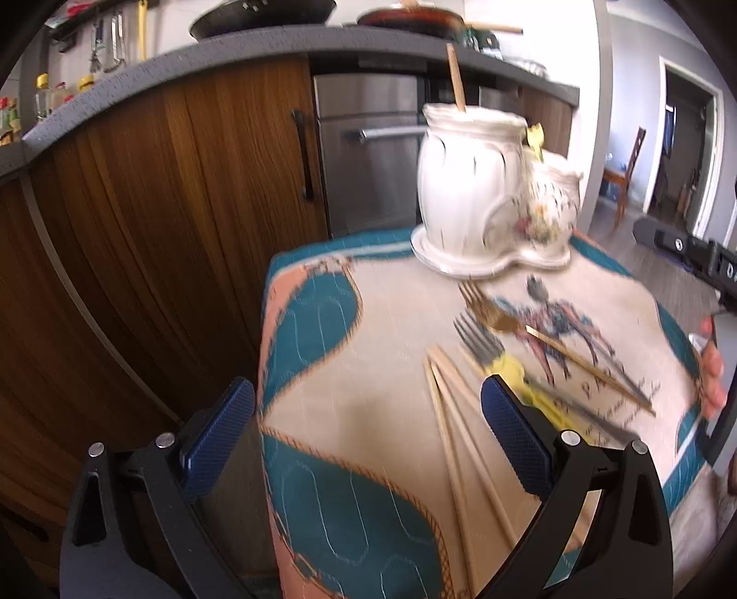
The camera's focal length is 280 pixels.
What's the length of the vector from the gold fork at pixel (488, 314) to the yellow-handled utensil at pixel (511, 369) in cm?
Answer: 6.1 centimeters
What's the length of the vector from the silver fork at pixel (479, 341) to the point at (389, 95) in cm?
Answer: 43.5 centimeters
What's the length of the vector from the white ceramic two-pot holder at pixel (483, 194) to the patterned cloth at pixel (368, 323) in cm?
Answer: 13.2 centimeters
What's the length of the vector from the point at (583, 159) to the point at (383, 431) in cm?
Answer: 120.3 centimeters
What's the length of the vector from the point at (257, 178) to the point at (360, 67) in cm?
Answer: 33.1 centimeters
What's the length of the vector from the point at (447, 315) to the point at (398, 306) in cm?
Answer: 4.1 centimeters
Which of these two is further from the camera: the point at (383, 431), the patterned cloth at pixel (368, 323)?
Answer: the patterned cloth at pixel (368, 323)
